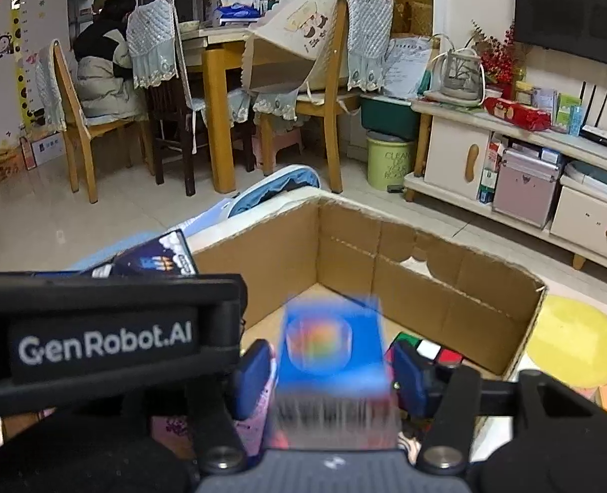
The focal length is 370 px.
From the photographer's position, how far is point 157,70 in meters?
1.23

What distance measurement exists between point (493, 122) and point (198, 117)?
1.15 meters

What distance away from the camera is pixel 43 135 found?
7.294 feet

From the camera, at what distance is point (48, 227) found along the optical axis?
4.781 feet

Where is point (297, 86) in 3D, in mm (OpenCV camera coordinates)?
(-34, -661, 1436)

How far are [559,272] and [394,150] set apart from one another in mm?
793

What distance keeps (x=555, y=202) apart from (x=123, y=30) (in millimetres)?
1969

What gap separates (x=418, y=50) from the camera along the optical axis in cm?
136.3

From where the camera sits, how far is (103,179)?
74.70 inches

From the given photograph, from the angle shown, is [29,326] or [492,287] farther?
[492,287]

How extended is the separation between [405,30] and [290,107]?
65.2 cm

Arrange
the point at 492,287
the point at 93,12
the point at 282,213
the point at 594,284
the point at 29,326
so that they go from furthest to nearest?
the point at 93,12, the point at 594,284, the point at 282,213, the point at 492,287, the point at 29,326

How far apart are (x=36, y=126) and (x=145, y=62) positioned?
5.765ft

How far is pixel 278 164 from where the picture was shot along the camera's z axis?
72.06 inches

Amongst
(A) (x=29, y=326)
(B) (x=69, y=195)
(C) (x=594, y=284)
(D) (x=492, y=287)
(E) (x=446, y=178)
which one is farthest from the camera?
(B) (x=69, y=195)

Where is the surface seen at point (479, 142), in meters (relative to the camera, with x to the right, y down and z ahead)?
(0.592, -0.362, 1.133)

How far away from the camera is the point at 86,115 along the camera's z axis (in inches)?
61.24

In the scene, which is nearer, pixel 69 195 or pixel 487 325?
pixel 487 325

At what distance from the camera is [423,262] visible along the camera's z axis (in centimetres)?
26.6

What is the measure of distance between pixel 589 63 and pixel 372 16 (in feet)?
2.80

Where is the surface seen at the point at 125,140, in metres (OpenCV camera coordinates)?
(-1.057, -0.629, 1.956)

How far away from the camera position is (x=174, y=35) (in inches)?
46.00

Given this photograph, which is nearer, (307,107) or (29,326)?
(29,326)
